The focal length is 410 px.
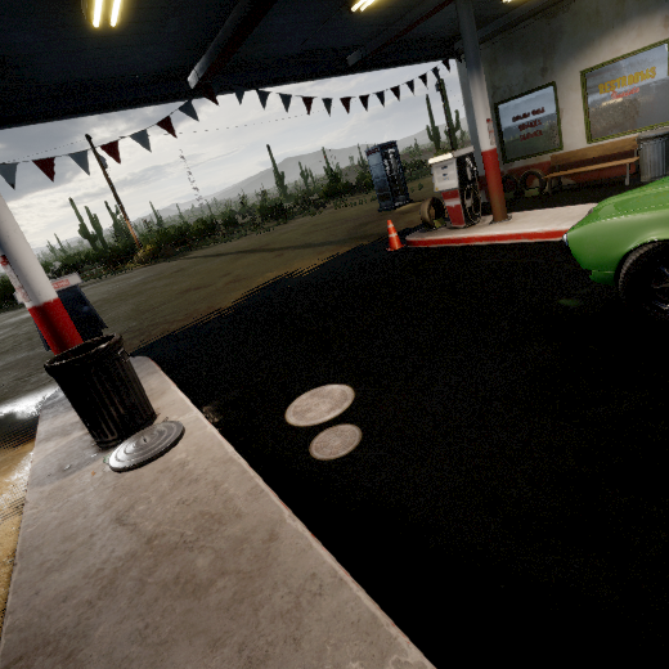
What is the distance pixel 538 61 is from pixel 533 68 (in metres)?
0.19

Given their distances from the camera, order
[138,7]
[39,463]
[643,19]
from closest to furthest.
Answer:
[39,463] → [138,7] → [643,19]

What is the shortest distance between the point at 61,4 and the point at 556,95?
32.3ft

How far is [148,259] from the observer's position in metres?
27.6

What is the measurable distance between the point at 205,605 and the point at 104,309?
13.9 metres

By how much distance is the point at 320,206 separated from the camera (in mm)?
32227

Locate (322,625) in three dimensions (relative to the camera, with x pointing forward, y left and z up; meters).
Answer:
(1.74, 0.04, -1.20)

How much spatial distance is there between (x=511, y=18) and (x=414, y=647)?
40.1 feet

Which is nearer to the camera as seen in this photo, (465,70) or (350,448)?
(350,448)

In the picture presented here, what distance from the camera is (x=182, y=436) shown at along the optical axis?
370cm

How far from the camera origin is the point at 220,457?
10.5 ft

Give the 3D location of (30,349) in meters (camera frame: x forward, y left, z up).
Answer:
(11.10, 7.80, -0.36)

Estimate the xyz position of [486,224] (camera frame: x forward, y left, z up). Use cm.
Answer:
(810, -311, 223)

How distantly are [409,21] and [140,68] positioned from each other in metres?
4.83

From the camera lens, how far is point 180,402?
4477mm

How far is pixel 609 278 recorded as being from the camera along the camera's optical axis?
348 centimetres

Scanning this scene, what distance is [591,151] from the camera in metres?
9.17

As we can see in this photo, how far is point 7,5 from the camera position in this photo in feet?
13.5

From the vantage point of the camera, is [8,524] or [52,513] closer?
[52,513]

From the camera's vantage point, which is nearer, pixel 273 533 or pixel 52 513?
pixel 273 533

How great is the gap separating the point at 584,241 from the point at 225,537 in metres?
3.62

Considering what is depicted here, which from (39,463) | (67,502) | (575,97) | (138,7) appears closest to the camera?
(67,502)

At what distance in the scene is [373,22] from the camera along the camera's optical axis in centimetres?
742
